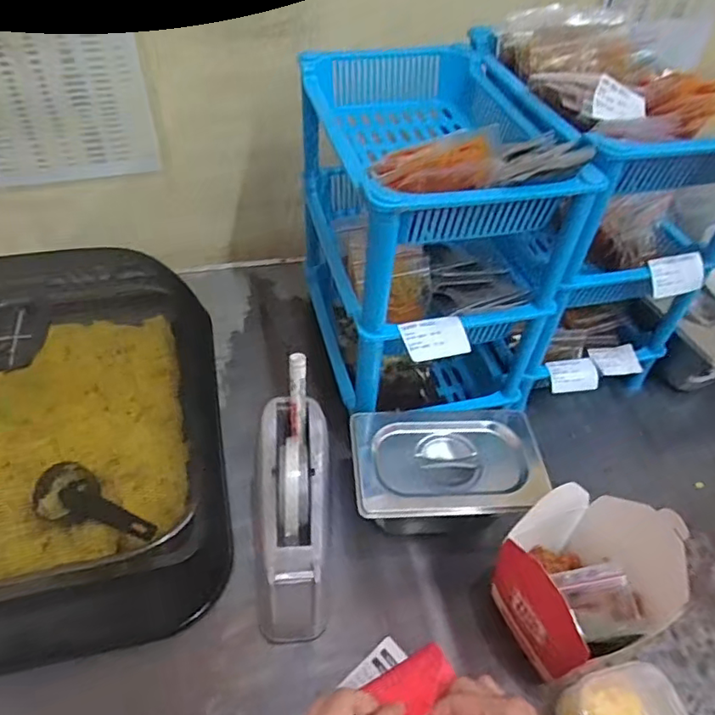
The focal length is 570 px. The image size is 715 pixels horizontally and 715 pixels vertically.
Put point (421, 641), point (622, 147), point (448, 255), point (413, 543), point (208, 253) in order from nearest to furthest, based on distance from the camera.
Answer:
point (622, 147) < point (421, 641) < point (413, 543) < point (448, 255) < point (208, 253)

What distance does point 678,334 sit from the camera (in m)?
0.66

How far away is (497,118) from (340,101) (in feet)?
0.55

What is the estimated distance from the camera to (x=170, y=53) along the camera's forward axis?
2.134 feet

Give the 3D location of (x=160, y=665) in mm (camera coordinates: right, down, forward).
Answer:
(-172, 269, 498)

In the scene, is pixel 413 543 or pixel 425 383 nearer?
pixel 413 543

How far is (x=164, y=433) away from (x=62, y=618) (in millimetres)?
195

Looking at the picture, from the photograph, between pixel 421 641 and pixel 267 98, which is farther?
pixel 267 98

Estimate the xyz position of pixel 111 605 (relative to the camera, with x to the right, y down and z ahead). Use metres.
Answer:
(-0.219, 0.222, 0.510)

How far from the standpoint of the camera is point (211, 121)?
2.362 feet

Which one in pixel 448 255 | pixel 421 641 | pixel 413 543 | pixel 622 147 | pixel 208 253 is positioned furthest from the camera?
pixel 208 253

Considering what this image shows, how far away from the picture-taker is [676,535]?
42.2cm

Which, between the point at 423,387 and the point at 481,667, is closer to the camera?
the point at 481,667

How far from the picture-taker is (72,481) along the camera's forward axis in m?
0.55

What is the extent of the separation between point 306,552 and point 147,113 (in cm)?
54.7

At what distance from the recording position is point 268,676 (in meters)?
0.49

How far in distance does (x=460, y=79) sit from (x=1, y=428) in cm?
60.6

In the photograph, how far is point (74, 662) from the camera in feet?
1.62

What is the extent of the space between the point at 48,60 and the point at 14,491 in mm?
462

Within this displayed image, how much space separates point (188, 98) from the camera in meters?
0.69

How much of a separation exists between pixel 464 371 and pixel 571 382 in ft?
0.45

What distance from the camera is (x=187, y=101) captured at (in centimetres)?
69.4

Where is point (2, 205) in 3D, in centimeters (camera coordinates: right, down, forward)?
(-44.9, -19.3, 72.1)
